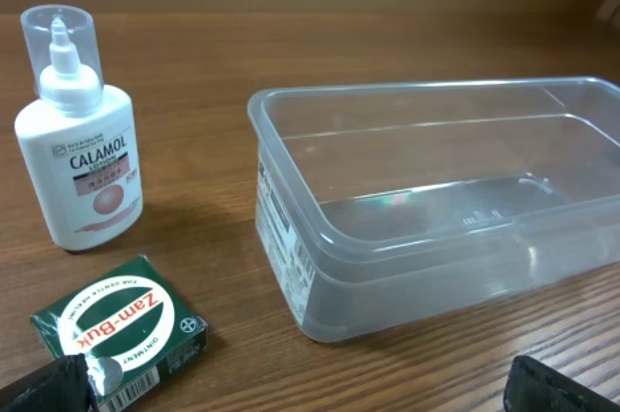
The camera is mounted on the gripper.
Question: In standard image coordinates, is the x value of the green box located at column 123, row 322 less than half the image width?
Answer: Yes

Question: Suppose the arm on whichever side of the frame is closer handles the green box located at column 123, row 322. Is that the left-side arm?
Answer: Yes

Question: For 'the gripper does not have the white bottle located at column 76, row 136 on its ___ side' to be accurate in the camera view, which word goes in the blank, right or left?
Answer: Right

